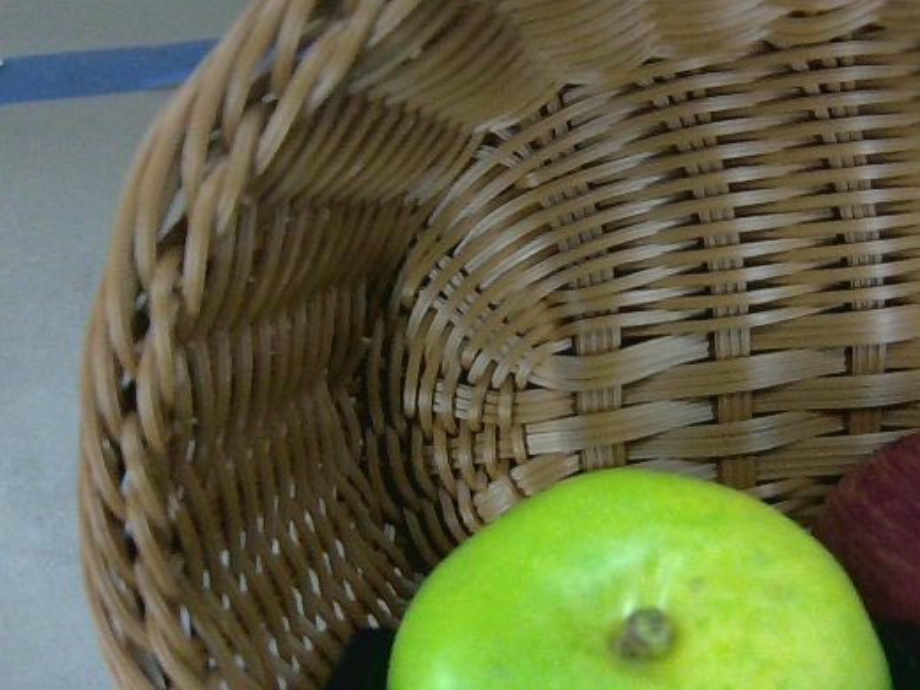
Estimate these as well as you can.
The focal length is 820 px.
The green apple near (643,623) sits 40 mm from the gripper's fingertips.
